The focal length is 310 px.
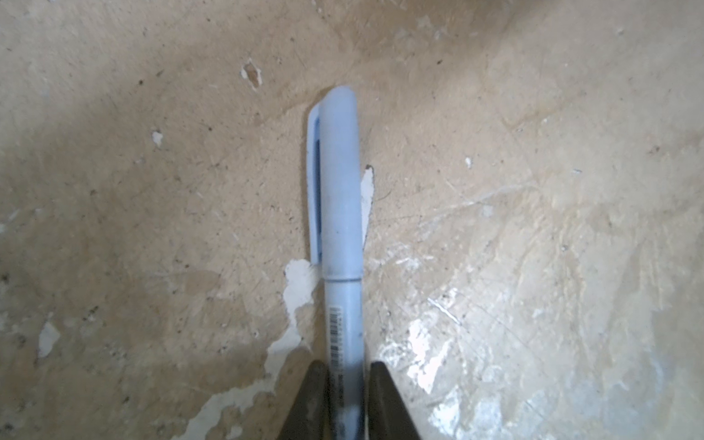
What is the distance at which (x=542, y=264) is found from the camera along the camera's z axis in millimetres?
114

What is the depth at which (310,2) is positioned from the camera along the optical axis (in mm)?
113

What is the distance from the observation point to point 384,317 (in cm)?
10.5

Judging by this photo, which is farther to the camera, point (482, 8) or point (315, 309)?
point (482, 8)

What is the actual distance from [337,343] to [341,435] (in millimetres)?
24

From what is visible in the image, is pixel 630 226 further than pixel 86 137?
Yes

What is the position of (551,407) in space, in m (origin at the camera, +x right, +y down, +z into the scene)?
(0.068, 0.060, 0.109)

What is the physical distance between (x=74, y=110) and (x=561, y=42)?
0.183m

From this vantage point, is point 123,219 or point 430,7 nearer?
point 123,219

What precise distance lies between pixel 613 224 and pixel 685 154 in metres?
0.046

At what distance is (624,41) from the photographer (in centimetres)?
13.0

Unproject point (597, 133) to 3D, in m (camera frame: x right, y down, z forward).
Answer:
(0.098, -0.033, 0.123)

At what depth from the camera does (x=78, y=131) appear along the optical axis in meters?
0.098

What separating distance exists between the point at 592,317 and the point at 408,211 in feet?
0.251

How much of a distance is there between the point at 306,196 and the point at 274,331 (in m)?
0.042

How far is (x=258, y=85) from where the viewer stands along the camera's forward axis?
107 millimetres

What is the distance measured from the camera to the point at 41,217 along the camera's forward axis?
0.309 feet

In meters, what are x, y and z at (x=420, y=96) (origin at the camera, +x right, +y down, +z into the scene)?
(0.026, -0.044, 0.115)

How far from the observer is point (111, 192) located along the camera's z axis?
0.098 meters

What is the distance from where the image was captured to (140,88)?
102mm

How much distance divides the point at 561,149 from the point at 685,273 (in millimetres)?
65
